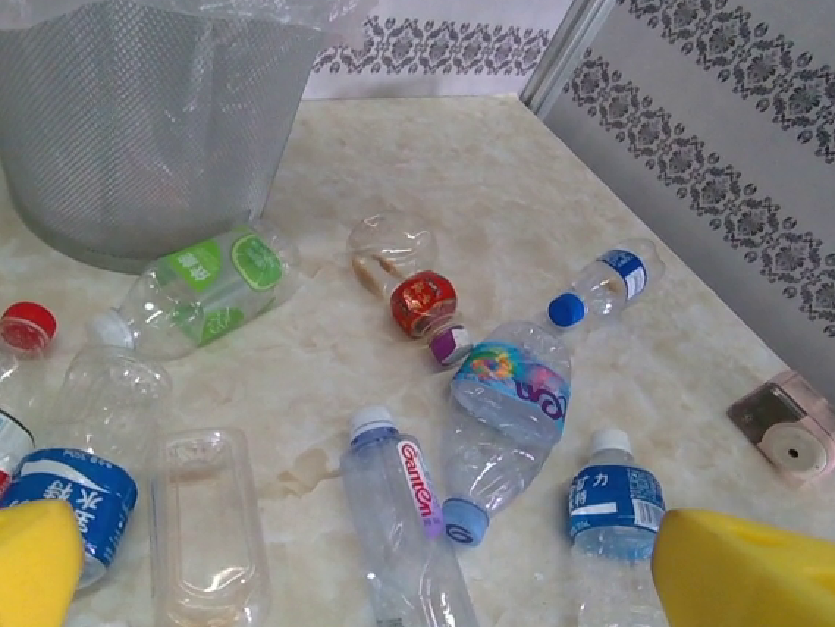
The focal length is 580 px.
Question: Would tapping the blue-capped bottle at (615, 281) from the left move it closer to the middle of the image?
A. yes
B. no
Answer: B

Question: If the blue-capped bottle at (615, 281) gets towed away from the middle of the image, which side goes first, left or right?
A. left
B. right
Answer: B

